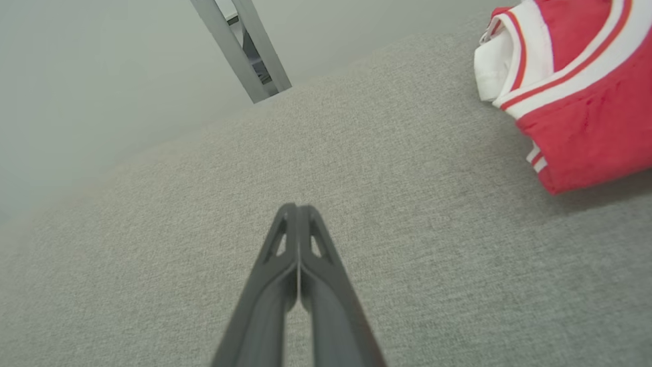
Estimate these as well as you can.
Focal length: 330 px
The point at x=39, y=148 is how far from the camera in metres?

0.715 m

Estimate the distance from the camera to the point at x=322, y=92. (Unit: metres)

0.351 m

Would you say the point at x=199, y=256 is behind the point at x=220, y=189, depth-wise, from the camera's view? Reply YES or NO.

NO

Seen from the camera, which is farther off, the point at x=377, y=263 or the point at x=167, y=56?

The point at x=167, y=56

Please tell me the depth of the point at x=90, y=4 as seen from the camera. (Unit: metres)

0.541 m

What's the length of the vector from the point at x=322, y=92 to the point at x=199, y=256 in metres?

0.211 m

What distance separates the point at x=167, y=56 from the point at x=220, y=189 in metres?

0.486 m

